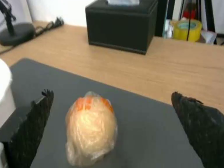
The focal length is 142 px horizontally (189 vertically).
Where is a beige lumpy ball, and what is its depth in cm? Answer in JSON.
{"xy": [90, 128], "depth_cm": 20.1}
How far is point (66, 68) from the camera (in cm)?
41.4
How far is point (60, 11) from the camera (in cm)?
66.3
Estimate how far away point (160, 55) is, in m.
0.411
